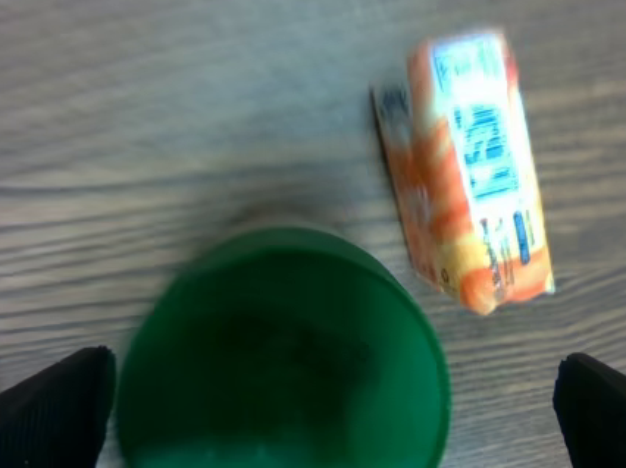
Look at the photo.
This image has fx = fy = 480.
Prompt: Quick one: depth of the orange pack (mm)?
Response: Roughly 126 millimetres

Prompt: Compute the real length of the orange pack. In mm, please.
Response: Roughly 75 millimetres

